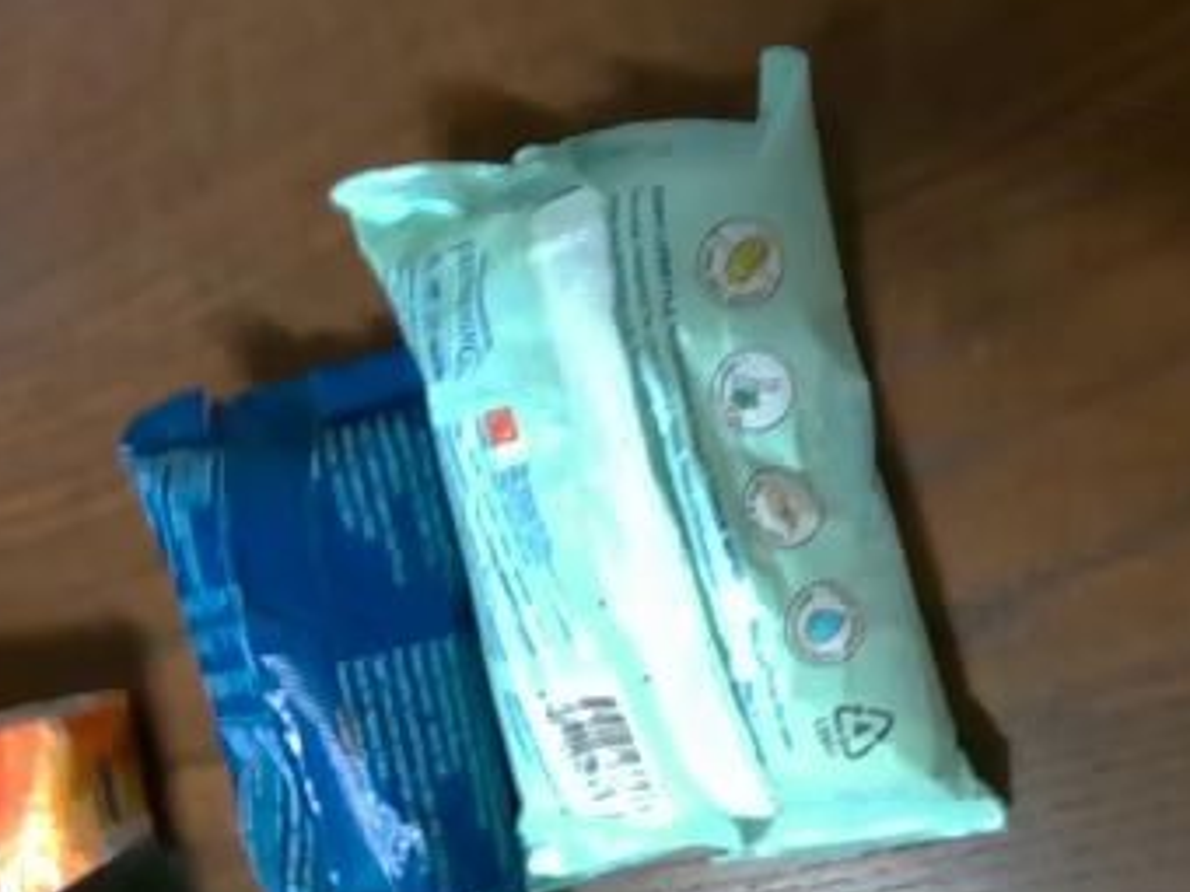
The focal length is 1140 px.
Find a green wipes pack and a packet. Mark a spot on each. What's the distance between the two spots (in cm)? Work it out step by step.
Green wipes pack: at (614, 281), depth ≈ 16.5 cm
Packet: at (288, 477), depth ≈ 19.4 cm
Difference across the image ≈ 6.5 cm
Depth difference = 19.4 - 16.5 = 2.9 cm
Total distance = sqrt(difference across the image^2 + depth difference^2) = sqrt(6.5^2 + 2.9^2) = 7.1 cm
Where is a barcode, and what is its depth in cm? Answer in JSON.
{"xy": [593, 729], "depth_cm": 18.6}
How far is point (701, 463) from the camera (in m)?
0.167
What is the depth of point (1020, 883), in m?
0.187
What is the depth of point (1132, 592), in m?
0.178
